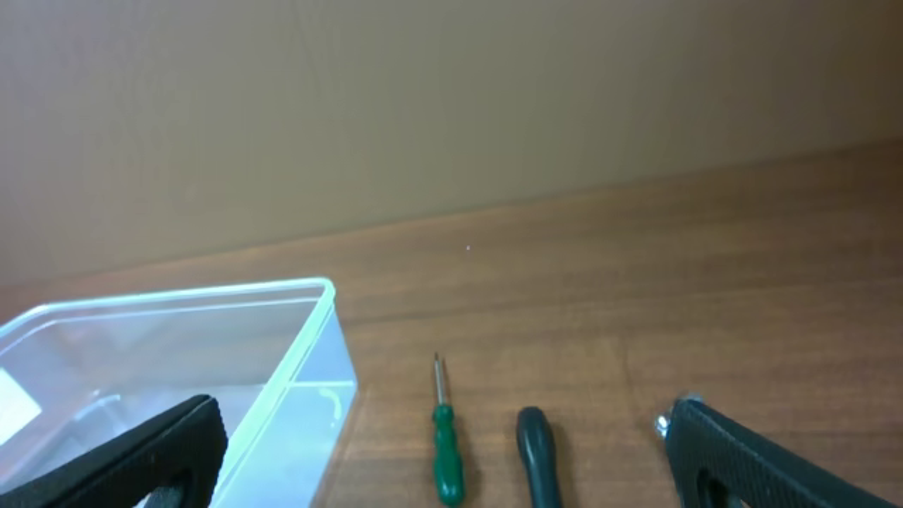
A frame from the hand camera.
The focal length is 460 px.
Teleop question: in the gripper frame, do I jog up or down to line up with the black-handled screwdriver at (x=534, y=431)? down
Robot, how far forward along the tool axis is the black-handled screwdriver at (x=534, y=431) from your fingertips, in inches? 6
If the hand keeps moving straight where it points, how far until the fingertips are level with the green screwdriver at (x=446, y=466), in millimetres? 127
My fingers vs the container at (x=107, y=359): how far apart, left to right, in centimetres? 31 left
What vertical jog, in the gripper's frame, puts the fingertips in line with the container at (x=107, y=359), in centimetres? 19 down
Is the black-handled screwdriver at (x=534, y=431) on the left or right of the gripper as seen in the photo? right
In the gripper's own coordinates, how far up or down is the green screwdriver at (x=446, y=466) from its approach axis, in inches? 6 down
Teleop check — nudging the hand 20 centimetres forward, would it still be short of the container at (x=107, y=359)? yes
